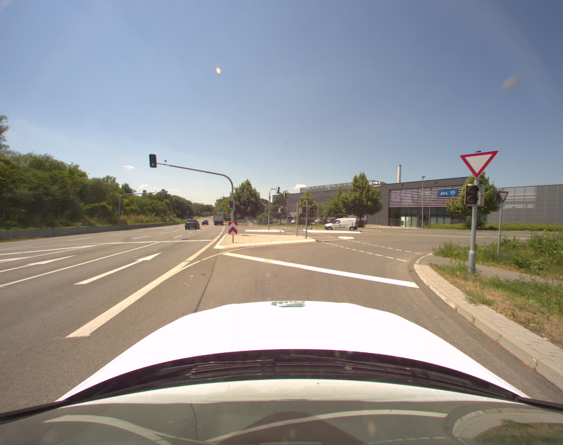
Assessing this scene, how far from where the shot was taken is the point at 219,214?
54789 mm

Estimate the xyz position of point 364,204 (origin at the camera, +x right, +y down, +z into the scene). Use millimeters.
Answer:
(13337, -2763, 35653)

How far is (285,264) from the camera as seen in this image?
7360mm

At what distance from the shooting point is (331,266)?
7229 mm

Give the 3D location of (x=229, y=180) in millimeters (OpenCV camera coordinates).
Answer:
(-5023, -3648, 18931)

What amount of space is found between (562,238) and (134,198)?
60.1 meters

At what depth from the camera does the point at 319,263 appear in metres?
7.82

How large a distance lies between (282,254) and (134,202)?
55.0 m

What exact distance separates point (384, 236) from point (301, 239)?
36.0 feet

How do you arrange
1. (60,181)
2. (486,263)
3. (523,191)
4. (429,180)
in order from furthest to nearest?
1. (429,180)
2. (523,191)
3. (60,181)
4. (486,263)

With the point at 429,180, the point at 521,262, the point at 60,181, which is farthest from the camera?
the point at 429,180

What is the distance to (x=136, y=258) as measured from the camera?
8.41 metres

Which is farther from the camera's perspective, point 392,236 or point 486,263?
point 392,236

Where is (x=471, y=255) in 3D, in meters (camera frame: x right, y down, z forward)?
(9.06, 1.63, 10.28)

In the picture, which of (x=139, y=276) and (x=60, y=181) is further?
(x=60, y=181)

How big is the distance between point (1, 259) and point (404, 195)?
2534 inches

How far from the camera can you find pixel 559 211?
36890 mm

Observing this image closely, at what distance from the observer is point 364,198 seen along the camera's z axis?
1400 inches

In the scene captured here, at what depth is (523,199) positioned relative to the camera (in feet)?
131

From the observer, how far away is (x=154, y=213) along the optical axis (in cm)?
5880

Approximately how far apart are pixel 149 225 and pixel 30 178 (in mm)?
25722

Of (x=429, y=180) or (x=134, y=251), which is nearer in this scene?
(x=134, y=251)

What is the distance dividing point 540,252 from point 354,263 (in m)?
8.16
